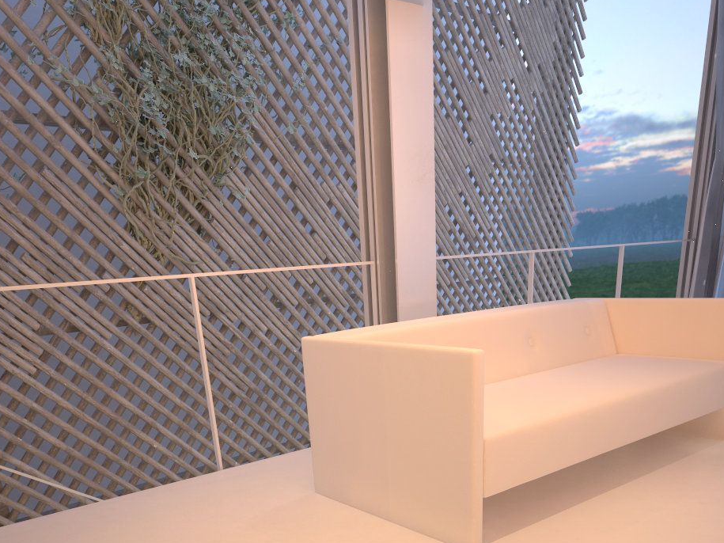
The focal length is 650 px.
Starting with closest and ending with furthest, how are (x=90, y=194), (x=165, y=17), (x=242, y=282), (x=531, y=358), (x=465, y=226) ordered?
(x=531, y=358)
(x=165, y=17)
(x=242, y=282)
(x=90, y=194)
(x=465, y=226)

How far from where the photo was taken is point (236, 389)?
133 inches

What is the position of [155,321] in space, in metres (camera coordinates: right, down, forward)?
(-0.94, 0.22, 3.12)

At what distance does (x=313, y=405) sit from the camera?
142 cm

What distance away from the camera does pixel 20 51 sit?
9.38ft

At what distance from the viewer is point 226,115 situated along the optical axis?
136 inches

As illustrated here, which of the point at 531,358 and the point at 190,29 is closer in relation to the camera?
the point at 531,358

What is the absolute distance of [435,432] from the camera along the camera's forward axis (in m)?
1.12

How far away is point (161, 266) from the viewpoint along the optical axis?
3.17 m

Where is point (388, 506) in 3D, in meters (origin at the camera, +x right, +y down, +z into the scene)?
(0.05, 0.44, 1.23)

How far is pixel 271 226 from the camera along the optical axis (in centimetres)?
363

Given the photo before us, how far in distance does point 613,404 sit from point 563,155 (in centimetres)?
466

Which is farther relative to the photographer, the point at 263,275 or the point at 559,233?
the point at 559,233

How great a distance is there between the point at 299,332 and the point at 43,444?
6.10ft

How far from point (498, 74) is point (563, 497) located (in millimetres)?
4067

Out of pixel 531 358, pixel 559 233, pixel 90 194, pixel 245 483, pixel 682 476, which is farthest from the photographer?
pixel 559 233

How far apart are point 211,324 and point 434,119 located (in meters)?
1.99

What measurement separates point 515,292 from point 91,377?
3328mm

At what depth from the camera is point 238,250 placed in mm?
3468

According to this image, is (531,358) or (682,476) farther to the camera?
(531,358)

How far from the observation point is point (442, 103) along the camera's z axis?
462cm

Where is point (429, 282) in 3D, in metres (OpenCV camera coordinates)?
(0.20, 0.03, 2.03)

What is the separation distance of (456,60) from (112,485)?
3.25 meters
